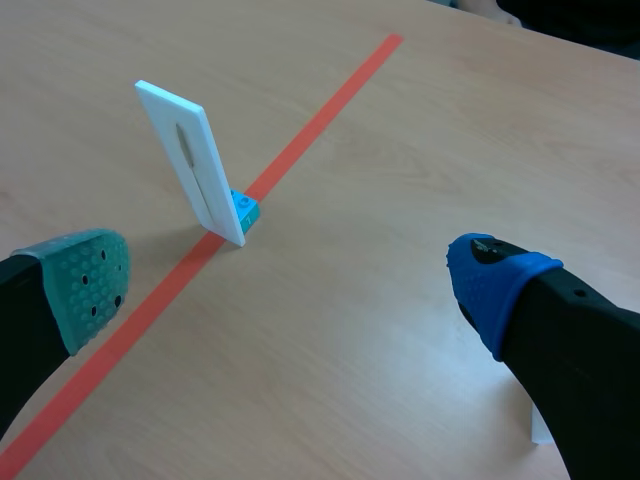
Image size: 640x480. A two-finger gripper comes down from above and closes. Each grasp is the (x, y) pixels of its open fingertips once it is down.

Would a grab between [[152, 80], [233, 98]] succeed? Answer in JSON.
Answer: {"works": false, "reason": "misses"}

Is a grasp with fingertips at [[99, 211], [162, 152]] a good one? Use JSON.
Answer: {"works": false, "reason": "misses"}

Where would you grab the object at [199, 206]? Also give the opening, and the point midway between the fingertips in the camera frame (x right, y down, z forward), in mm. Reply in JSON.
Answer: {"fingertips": [[159, 162], [208, 109]], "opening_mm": 51, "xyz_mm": [-89, -65, 245]}

